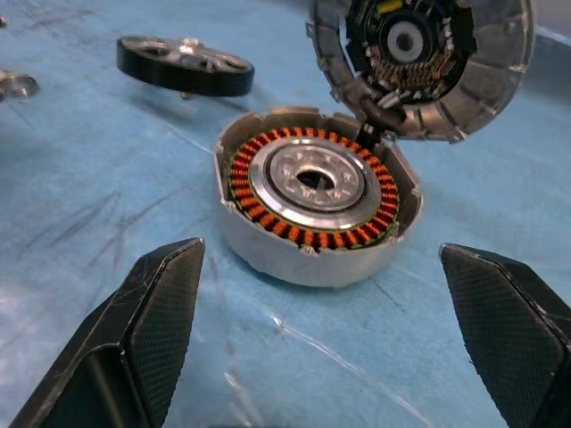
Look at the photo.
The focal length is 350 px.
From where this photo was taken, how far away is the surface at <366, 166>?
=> ~17.4 centimeters
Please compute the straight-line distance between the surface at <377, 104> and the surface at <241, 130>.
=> ~7.1 centimeters
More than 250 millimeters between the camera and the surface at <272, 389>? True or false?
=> false
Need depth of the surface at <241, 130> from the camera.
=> ~17.4 centimeters
